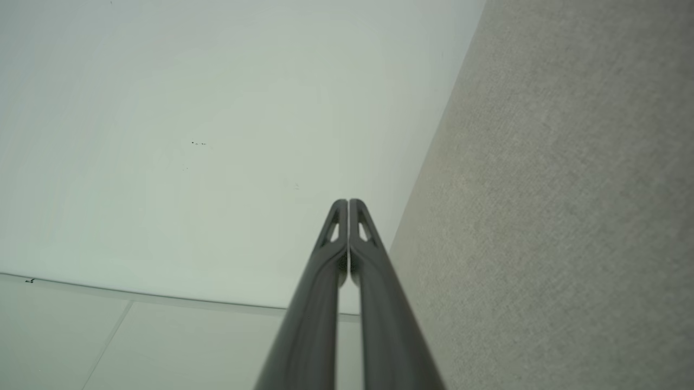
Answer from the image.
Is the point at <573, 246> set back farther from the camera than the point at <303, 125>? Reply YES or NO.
NO.

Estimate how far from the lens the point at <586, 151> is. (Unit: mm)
153 mm.

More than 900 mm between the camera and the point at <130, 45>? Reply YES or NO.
NO.

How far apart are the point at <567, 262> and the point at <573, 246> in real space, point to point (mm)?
11 mm.

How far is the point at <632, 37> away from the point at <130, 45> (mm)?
784 mm.

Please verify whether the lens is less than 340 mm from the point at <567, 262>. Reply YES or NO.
YES.

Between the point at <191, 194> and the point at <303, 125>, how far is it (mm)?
417 mm.

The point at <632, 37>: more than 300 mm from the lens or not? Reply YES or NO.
NO.

